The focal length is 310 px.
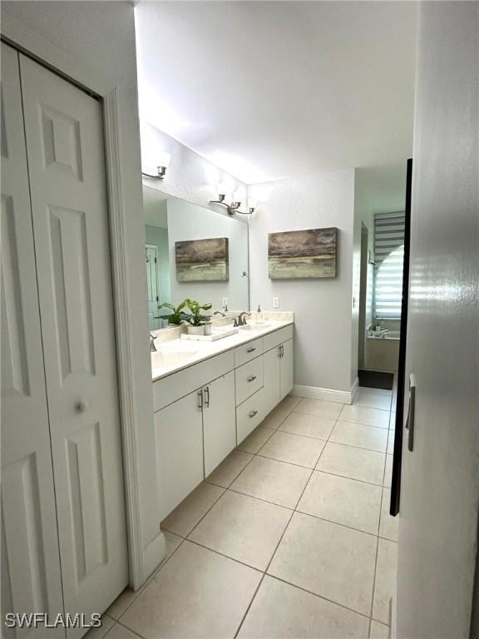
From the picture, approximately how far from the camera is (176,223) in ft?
8.31

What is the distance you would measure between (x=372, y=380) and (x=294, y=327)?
4.77 ft

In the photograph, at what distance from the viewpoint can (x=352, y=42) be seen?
4.84 feet

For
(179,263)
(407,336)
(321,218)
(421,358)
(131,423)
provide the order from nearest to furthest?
(421,358) → (407,336) → (131,423) → (179,263) → (321,218)

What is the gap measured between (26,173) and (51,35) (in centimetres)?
46

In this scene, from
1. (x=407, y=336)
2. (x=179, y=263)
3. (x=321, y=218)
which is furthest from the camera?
(x=321, y=218)

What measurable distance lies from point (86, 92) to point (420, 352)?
1.34m

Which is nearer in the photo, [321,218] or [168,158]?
[168,158]

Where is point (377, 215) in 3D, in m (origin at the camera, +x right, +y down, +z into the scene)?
(2.28, -1.72, 5.07)

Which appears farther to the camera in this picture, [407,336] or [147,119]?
[147,119]

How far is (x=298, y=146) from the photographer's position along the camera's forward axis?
255cm

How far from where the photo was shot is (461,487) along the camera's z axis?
0.82ft

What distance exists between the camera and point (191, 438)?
5.82ft

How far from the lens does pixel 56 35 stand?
973 mm

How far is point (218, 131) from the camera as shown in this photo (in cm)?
230

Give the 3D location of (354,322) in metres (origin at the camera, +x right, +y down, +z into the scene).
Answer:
(1.30, 0.03, 3.46)

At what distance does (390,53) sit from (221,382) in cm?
201

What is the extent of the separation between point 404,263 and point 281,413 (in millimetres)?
2074

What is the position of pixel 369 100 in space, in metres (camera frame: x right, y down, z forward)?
(0.81, -1.36, 1.91)

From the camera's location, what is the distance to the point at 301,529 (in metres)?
1.66

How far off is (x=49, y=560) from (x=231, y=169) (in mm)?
3167

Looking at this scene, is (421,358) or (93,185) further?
(93,185)

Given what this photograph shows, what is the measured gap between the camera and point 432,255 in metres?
0.48
